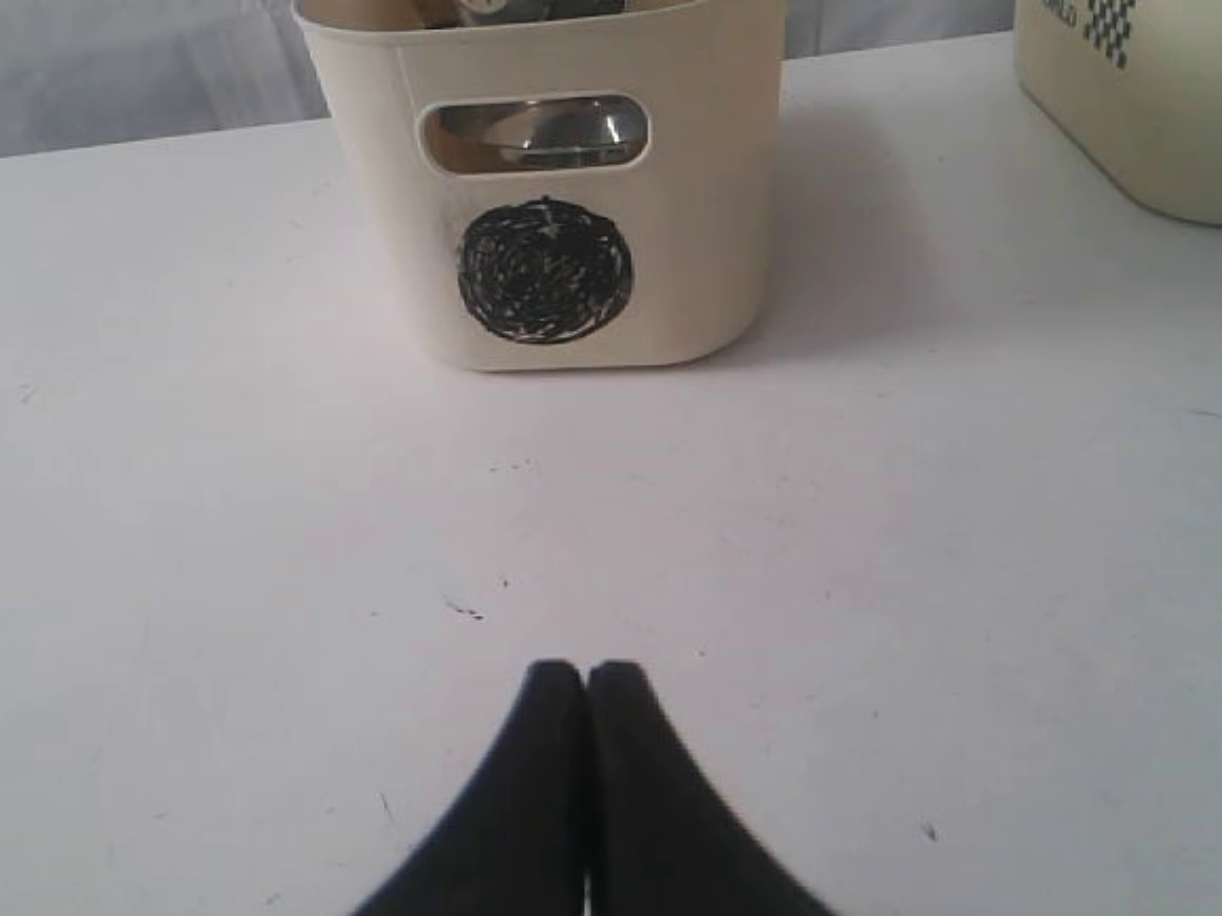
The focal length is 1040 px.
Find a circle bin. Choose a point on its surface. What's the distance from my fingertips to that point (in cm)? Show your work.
Where the fingertips would meet: pixel (584, 737), depth ≈ 12.0 cm
Circle bin: pixel (539, 252), depth ≈ 38.5 cm
Forward = object depth - fingertip depth = 38.5 - 12.0 = 26.5 cm
Right of the fingertips ≈ -1.3 cm
Down from the fingertips ≈ -10.9 cm
Straight-line distance = sqrt(forward^2 + right^2 + down^2) = sqrt(26.5^2 + (-1.3)^2 + (-10.9)^2) = 28.7 cm
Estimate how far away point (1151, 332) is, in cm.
40.9
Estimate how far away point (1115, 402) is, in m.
0.379
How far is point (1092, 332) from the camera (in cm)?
41.3
